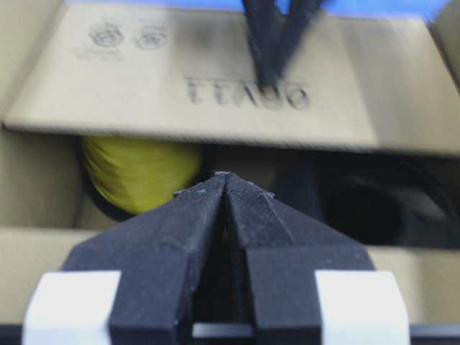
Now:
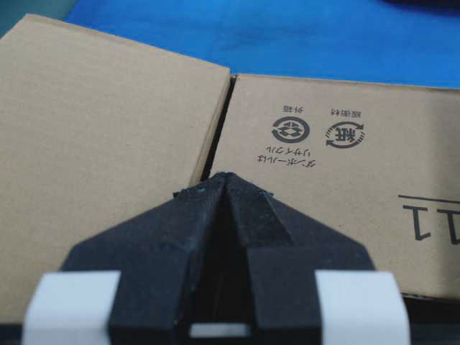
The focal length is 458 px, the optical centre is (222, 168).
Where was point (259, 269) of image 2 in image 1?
on the gripper
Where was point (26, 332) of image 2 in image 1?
on the gripper
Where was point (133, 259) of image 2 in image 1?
on the gripper
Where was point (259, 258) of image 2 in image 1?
on the gripper
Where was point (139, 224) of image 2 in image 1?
on the gripper
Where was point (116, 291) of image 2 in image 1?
on the gripper
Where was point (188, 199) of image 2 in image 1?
on the gripper
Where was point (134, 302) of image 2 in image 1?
on the gripper
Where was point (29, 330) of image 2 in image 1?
on the gripper
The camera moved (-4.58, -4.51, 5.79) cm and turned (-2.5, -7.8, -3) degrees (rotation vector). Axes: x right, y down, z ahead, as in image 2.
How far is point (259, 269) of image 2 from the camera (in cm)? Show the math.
Same point in image 1: it moves with the camera, so can't triangulate
Depth by eye: about 7.2 cm
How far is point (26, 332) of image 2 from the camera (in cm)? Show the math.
Same point in image 1: it moves with the camera, so can't triangulate
Depth by eye: about 6.4 cm
